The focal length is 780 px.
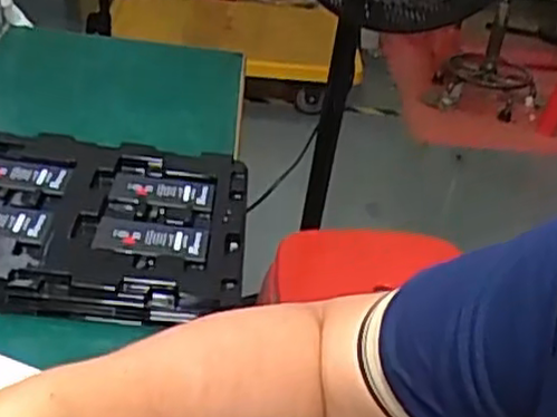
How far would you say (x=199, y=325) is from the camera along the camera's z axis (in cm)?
37.9

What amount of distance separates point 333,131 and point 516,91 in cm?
157.4

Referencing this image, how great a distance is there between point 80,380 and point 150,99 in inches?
27.95

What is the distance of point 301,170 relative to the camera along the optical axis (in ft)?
4.357

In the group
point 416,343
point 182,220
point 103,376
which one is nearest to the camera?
point 103,376

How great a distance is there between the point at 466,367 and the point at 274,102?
7.066 ft

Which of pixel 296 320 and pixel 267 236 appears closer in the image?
pixel 296 320

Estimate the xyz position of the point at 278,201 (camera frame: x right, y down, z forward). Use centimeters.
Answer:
(0.0, -1.2, 136.7)

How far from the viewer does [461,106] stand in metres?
2.609

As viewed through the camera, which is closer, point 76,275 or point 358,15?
point 76,275

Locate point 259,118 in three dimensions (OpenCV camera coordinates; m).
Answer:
(-0.056, -0.267, 2.329)

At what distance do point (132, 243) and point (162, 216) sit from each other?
0.047 metres

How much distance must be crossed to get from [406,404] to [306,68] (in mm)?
2070

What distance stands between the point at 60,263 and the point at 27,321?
0.046m

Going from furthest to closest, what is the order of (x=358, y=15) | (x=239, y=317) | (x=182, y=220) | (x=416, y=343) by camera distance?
(x=358, y=15), (x=182, y=220), (x=239, y=317), (x=416, y=343)

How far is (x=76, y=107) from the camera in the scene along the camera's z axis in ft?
3.199

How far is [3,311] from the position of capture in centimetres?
55.2

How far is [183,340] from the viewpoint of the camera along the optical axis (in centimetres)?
35.9

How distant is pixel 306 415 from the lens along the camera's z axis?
0.379 meters

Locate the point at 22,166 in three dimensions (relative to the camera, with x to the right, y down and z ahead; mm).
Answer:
(-216, -35, 667)

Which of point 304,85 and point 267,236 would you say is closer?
point 267,236

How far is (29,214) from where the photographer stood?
616 millimetres

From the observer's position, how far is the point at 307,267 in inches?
43.38
